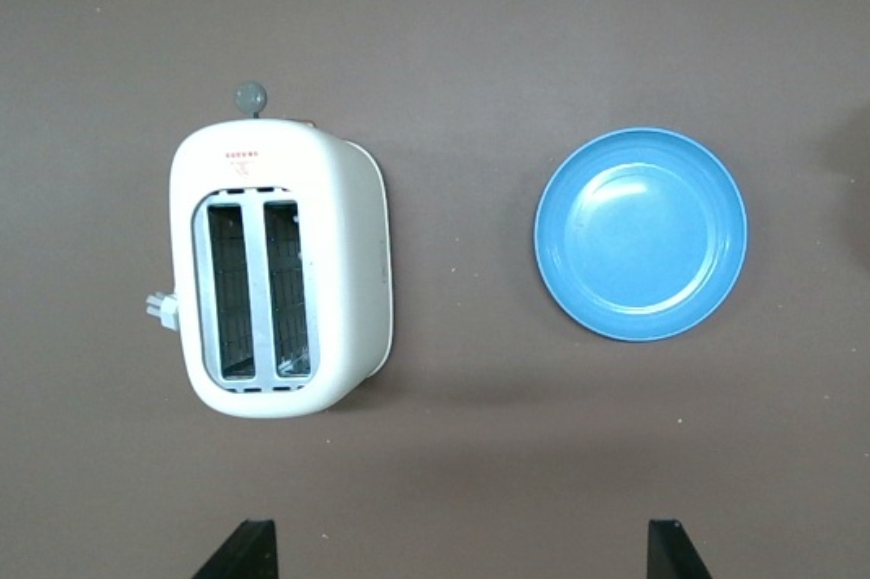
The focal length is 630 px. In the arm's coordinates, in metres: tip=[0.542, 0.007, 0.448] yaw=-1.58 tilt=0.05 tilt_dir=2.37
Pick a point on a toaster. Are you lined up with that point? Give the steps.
Toaster: pixel (280, 304)
Going straight down, the gripper lands at: (509, 301)
Error right in the picture ≈ -0.170 m
Error up in the picture ≈ 0.019 m
Picture right, in the arm's axes = (cos(yaw), sin(yaw)) = (cos(-1.58), sin(-1.58)) = (-0.009, -1.000)
Picture up, in the arm's axes = (-sin(yaw), cos(yaw)) = (1.000, -0.009)
Move = error right × picture right + error up × picture up = -0.170 × (-0.009, -1.000) + 0.019 × (1.000, -0.009) = (0.021, 0.170) m
Target = tip + move = (0.542, 0.007) + (0.021, 0.170) = (0.563, 0.177) m
Distance to move = √(0.021² + 0.170²) = 0.171 m
Lined up (within 0.02 m)? 0.171 ≥ 0.02, so no
